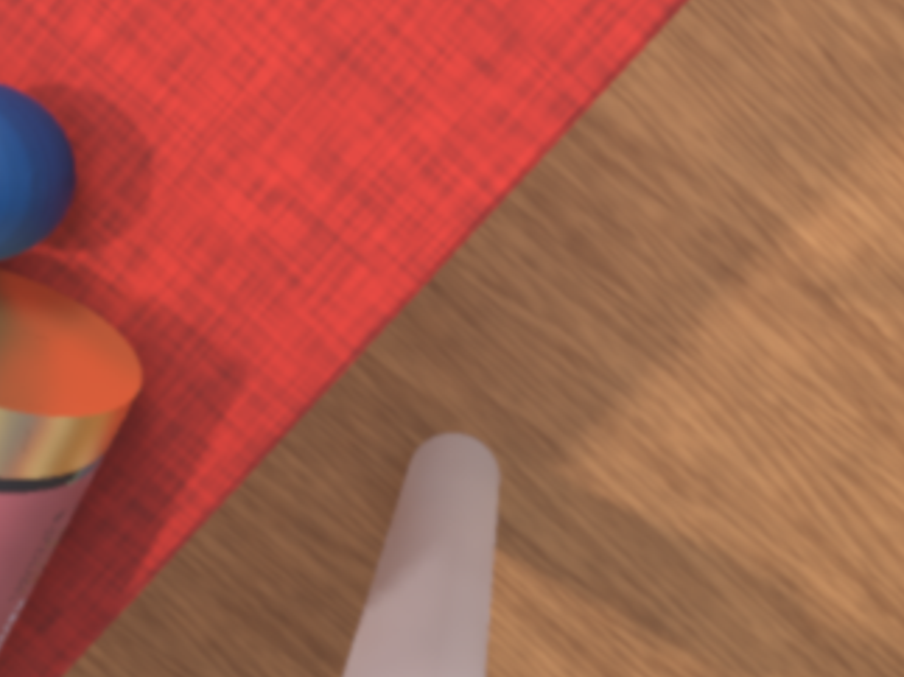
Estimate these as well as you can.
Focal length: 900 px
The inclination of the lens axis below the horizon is 74 degrees.
